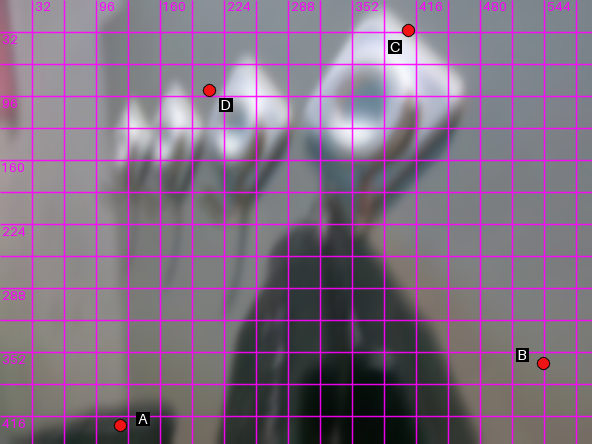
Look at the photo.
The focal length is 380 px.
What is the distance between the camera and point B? 9.3 centimetres, roughly.
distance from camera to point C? Roughly 11.3 centimetres from the viewpoint.
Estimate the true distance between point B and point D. About 17.4 centimetres, straight-line.
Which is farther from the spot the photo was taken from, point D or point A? My answer is point D.
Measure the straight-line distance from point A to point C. ~18.0 centimetres
